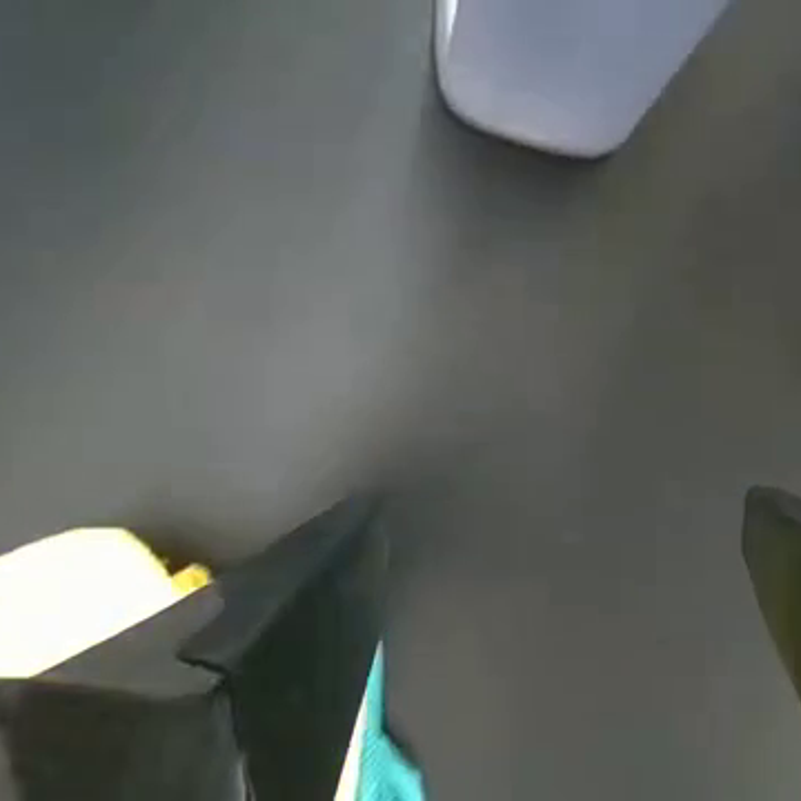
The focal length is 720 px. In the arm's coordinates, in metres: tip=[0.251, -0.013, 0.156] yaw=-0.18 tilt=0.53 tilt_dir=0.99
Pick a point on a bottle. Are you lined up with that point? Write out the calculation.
Bottle: at (559, 67)
Going straight down, the gripper lands at: (429, 518)
Error right in the picture ≈ 0.033 m
Error up in the picture ≈ 0.144 m
Picture right, in the arm's axes = (cos(yaw), sin(yaw)) = (cos(-0.18), sin(-0.18)) = (0.984, -0.179)
Picture up, in the arm's axes = (-sin(yaw), cos(yaw)) = (0.179, 0.984)
Move = error right × picture right + error up × picture up = 0.033 × (0.984, -0.179) + 0.144 × (0.179, 0.984) = (0.058, 0.136) m
Target = tip + move = (0.251, -0.013) + (0.058, 0.136) = (0.309, 0.123) m
Length of the move = √(0.058² + 0.136²) = 0.148 m
Lined up (within 0.02 m)? 0.148 ≥ 0.02, so no
